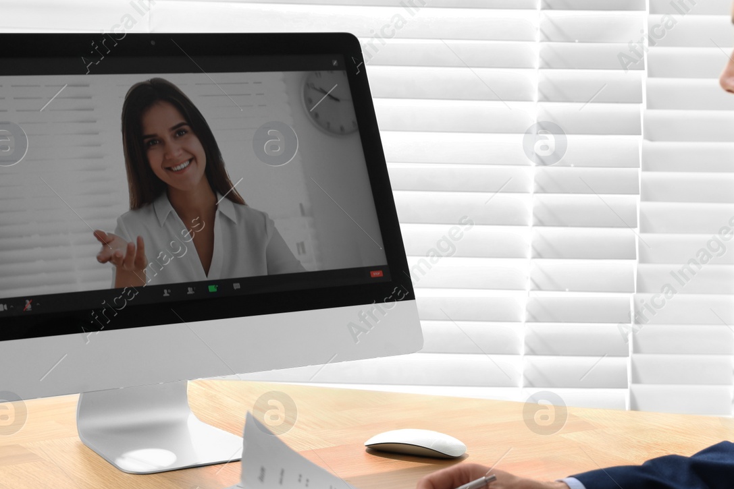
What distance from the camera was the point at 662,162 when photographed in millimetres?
1999

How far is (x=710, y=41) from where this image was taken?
77.4 inches

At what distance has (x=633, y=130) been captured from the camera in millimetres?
2009

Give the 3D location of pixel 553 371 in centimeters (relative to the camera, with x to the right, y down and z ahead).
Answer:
(42, 29, 205)

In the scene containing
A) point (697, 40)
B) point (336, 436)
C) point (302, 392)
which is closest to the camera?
point (336, 436)

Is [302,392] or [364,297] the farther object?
[302,392]

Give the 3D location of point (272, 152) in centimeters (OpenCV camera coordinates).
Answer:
(-14, -13, 133)

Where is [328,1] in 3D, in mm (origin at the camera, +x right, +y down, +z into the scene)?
(-83, -526, 2012)

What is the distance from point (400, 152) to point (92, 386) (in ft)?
3.37

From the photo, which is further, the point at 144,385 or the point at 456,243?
the point at 456,243

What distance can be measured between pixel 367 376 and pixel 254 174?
88cm

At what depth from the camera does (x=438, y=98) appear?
79.8 inches

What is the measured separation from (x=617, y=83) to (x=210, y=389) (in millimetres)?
1095

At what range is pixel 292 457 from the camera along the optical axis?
87 centimetres

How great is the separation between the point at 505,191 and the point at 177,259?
97 centimetres

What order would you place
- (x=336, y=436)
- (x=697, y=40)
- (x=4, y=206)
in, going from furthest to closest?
(x=697, y=40)
(x=336, y=436)
(x=4, y=206)

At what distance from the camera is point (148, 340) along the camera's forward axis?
122 centimetres

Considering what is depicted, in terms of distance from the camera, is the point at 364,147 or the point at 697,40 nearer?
the point at 364,147

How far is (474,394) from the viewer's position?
6.85 feet

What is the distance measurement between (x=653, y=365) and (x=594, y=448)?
762mm

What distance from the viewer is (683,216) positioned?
6.56 ft

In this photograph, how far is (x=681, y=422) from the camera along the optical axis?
1476 mm

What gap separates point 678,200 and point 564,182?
0.26 meters
